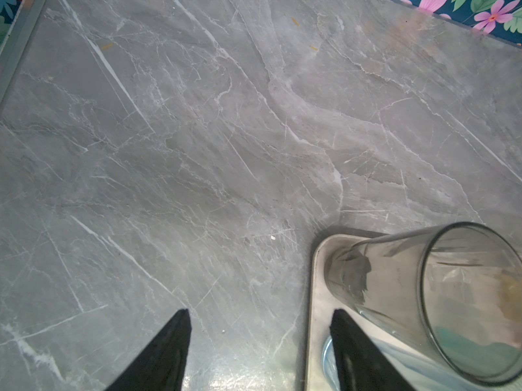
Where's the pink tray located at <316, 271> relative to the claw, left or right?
right

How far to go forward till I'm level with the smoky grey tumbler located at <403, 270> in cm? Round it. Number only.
4

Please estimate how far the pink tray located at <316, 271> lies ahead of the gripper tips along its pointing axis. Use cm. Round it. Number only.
13

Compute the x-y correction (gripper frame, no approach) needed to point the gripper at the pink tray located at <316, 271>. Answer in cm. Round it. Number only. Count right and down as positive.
(6, 10)

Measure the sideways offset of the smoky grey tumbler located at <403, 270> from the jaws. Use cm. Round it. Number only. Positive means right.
9

